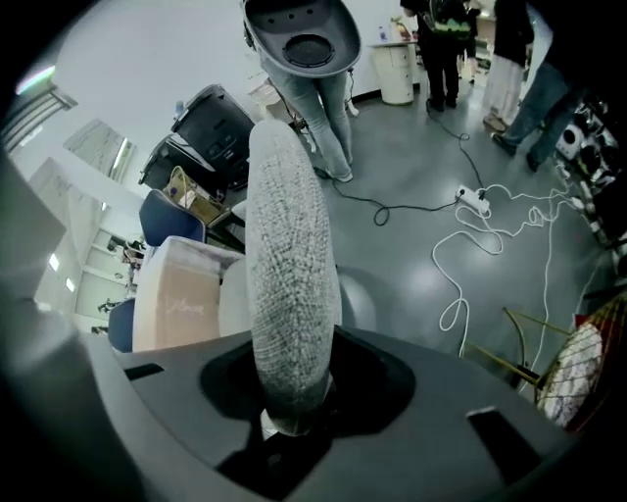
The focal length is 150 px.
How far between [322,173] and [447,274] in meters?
1.12

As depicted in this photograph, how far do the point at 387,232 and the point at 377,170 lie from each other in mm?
543

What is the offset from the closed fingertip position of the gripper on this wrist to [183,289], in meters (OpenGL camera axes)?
(-0.493, -0.087, -0.375)

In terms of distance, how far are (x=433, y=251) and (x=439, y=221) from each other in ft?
0.66

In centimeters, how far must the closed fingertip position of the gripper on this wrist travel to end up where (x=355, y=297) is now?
72.8

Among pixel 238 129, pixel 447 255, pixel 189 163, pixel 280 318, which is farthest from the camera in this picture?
pixel 189 163

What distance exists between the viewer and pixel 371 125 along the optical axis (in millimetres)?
1181

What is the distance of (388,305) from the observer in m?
0.68

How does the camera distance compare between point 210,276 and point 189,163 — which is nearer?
point 210,276

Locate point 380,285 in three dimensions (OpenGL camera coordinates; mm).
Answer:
(377, -165, -728)

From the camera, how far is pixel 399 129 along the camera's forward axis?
1.02 m

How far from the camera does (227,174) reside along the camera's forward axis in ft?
4.62

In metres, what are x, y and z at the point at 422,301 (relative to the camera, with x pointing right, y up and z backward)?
(0.563, -0.233, -0.612)

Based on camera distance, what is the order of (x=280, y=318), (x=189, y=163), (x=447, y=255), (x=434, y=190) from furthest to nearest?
(x=189, y=163) > (x=434, y=190) > (x=447, y=255) > (x=280, y=318)

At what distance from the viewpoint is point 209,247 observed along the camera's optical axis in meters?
0.64

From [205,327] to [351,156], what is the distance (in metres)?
1.41

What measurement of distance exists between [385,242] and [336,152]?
2.208ft

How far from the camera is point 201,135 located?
97.5cm

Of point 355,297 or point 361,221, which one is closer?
point 355,297

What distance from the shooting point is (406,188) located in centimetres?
83.5

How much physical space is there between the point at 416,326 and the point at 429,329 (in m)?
0.07

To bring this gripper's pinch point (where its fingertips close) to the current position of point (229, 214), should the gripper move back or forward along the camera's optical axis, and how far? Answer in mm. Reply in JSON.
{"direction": "forward", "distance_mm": 280}

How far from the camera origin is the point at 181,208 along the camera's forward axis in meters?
0.69

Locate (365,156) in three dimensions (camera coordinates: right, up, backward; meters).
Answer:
(0.477, 0.824, -1.067)

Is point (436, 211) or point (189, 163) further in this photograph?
point (189, 163)

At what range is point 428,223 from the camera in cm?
71.5

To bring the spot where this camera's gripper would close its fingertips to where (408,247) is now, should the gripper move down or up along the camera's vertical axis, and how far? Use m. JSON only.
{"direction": "up", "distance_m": 0.092}
